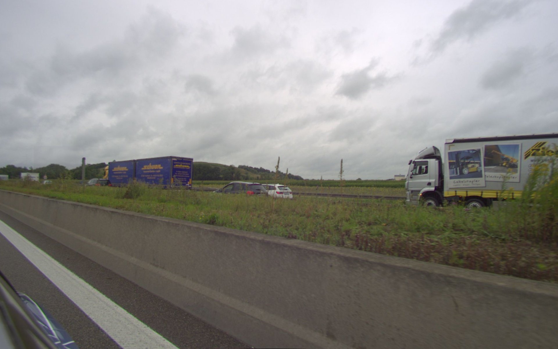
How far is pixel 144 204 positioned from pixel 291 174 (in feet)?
11.9

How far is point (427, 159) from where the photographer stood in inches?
645

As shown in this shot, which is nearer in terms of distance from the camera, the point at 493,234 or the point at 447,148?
the point at 493,234

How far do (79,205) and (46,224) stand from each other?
2303mm

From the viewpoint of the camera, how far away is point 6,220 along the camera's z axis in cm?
1069

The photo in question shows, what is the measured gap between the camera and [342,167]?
13.6ft

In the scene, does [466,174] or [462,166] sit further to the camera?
[466,174]

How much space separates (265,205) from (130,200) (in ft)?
13.7

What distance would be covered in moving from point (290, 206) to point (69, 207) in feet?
17.2

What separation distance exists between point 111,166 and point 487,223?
42927mm

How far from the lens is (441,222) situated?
3.37 metres

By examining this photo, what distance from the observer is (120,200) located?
298 inches

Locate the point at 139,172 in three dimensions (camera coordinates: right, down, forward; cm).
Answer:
(-1544, -7, 3326)

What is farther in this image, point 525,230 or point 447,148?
point 447,148

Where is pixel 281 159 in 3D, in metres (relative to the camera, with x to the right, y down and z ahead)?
(0.10, -0.23, 4.70)

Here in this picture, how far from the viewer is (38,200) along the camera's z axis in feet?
29.3

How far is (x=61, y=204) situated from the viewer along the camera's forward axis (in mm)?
7085

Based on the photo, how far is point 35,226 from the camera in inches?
330

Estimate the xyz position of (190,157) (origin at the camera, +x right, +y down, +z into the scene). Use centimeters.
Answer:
(-869, -159, 2987)

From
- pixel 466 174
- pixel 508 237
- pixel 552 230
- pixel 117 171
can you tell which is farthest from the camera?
pixel 117 171

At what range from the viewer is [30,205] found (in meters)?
9.50

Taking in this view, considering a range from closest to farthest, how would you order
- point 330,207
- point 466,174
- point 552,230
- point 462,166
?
point 552,230 → point 330,207 → point 462,166 → point 466,174

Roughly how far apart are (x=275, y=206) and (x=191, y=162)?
25561 mm
